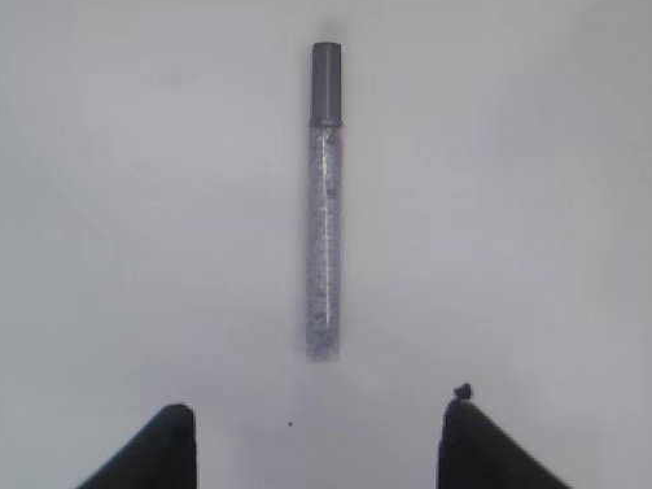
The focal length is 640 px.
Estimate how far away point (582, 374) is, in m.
0.284
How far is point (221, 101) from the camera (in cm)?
26.0
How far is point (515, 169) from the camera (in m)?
0.272
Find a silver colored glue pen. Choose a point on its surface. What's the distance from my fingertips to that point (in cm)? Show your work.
Where the fingertips would meet: pixel (321, 469), depth ~ 12.0 cm
Silver colored glue pen: pixel (324, 126), depth ~ 25.5 cm
Forward = object depth - fingertip depth = 25.5 - 12.0 = 13.5 cm
Right of the fingertips ~ 0.4 cm
Down from the fingertips ~ -9.7 cm
Distance = sqrt(forward**2 + right**2 + down**2) = sqrt(13.5**2 + 0.4**2 + (-9.7)**2) = 16.6 cm
